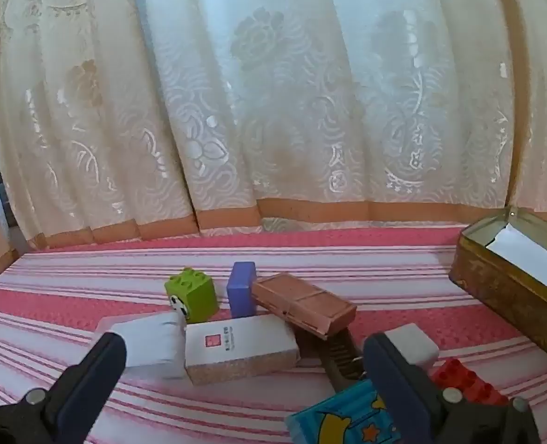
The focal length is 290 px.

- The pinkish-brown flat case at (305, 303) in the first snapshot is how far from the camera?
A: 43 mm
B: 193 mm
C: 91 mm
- B: 193 mm
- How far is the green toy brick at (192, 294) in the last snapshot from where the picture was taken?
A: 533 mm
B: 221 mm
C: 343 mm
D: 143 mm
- B: 221 mm
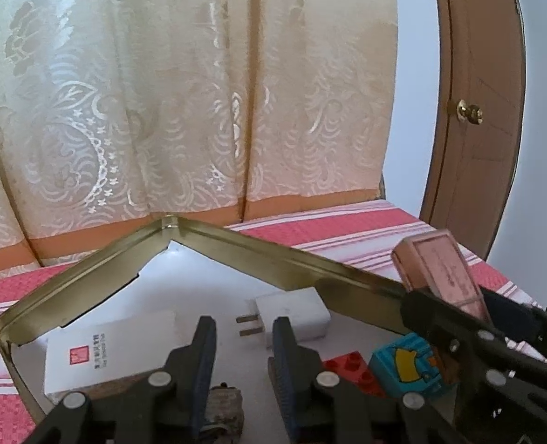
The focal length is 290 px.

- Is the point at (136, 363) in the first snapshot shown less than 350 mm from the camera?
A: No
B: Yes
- B: Yes
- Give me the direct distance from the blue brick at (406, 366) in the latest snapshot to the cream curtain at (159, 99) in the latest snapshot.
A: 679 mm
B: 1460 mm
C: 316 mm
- C: 316 mm
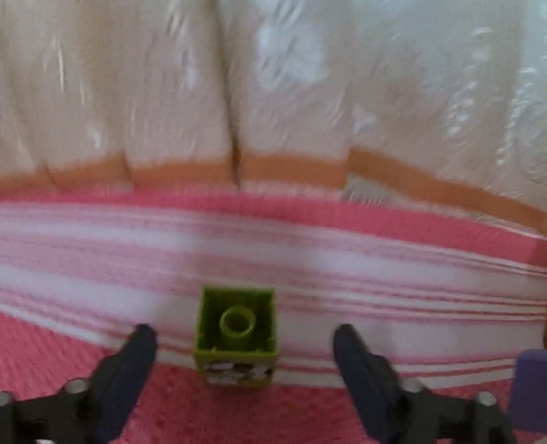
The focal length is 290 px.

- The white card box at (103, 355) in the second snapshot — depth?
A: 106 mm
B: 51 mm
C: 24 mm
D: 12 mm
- A: 106 mm
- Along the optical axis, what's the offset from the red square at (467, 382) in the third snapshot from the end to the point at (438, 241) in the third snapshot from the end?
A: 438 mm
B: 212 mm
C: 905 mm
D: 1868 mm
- B: 212 mm
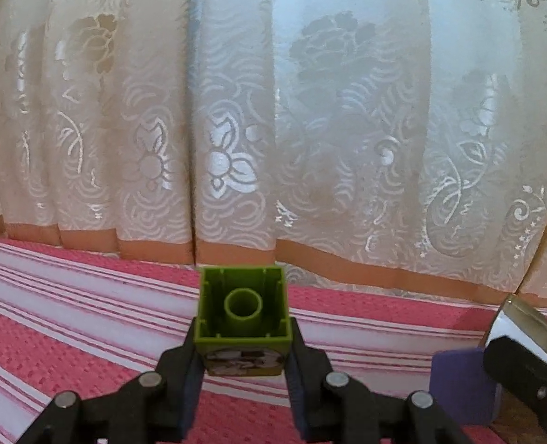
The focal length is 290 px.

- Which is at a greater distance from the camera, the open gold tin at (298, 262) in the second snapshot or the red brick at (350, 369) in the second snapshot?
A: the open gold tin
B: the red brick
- A: the open gold tin
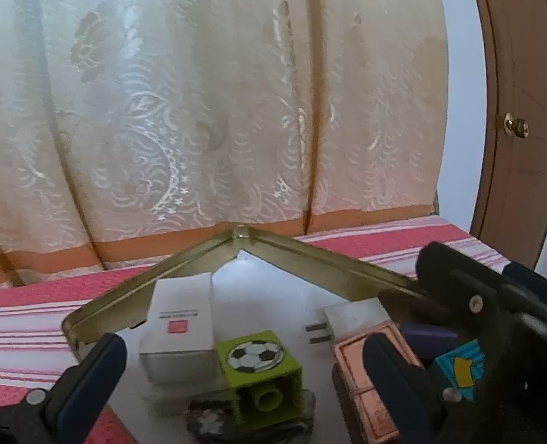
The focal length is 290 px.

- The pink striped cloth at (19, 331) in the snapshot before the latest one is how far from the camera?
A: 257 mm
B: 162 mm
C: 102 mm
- B: 162 mm
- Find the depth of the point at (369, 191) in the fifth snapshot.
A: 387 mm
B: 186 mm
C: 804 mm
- A: 387 mm
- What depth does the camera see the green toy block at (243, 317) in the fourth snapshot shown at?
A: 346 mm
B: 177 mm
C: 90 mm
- C: 90 mm
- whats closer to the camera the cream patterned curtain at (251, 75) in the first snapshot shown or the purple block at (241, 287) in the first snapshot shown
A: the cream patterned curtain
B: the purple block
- B: the purple block
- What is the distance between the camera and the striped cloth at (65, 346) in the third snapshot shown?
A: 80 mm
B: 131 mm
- B: 131 mm
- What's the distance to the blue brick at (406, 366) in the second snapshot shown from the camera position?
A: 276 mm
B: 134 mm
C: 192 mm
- B: 134 mm
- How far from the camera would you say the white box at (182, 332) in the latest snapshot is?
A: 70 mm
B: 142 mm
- B: 142 mm
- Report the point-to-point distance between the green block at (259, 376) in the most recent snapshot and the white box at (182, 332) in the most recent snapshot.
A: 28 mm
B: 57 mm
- B: 57 mm
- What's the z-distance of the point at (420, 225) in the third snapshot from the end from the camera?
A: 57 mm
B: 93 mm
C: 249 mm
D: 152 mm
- C: 249 mm
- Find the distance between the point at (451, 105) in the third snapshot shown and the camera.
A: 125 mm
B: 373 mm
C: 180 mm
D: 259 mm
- C: 180 mm
